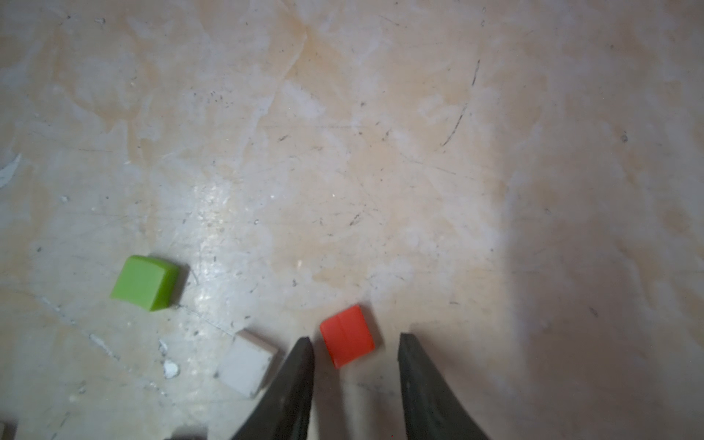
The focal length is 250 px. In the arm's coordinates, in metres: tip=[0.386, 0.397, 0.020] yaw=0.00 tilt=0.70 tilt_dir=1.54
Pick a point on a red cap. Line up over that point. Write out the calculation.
Red cap: at (347, 336)
Where the gripper would land: (355, 357)
Gap right in the picture ~ -0.003 m
Gap up in the picture ~ 0.007 m
Picture right, in the arm's axes = (cos(yaw), sin(yaw)) = (cos(0.00), sin(0.00)) = (1.000, 0.000)
Picture up, in the arm's axes = (-sin(yaw), cos(yaw)) = (0.000, 1.000)
Move = gap right * picture right + gap up * picture up = -0.003 * (1.000, 0.000) + 0.007 * (0.000, 1.000) = (-0.003, 0.007) m
Target = tip + move = (0.386, 0.397) + (-0.003, 0.007) = (0.383, 0.404) m
Distance to move = sqrt((-0.003)**2 + 0.007**2) = 0.008 m
Lined up before moving (within 0.02 m)? 0.008 < 0.02, so yes
